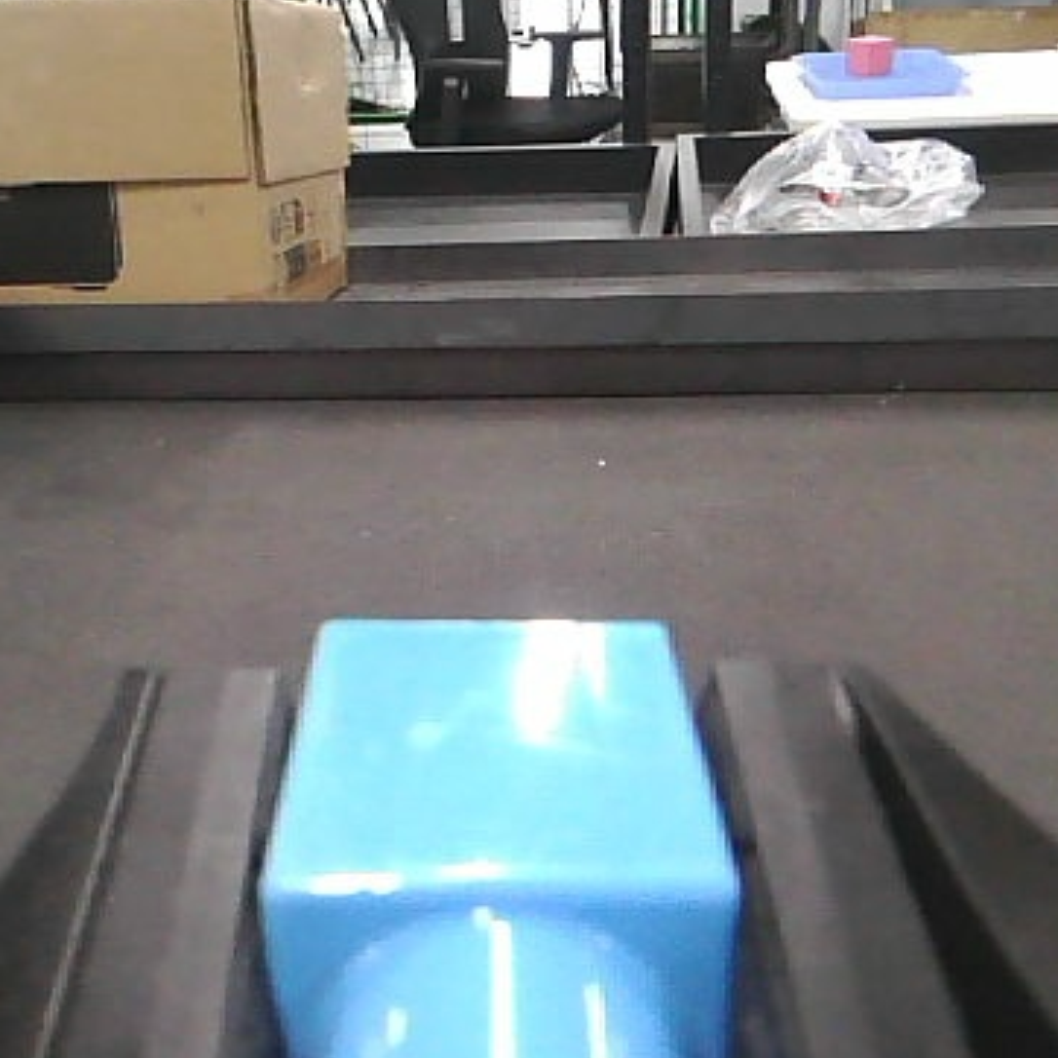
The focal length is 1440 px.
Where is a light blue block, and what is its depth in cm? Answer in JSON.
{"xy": [495, 811], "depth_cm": 9.1}
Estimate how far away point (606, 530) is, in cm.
82.8
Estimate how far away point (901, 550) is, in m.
0.785
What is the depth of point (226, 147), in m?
1.014
